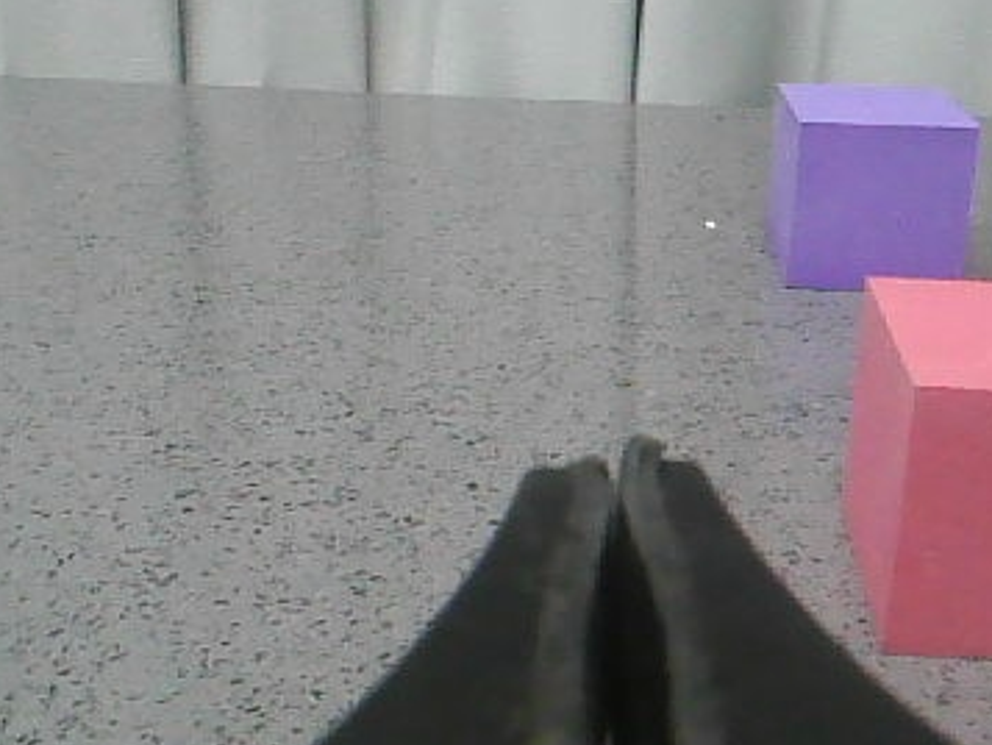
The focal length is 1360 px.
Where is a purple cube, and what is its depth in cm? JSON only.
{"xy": [876, 162], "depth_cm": 45.7}
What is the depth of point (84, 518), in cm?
31.6
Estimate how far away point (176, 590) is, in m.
0.29
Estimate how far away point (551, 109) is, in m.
0.71
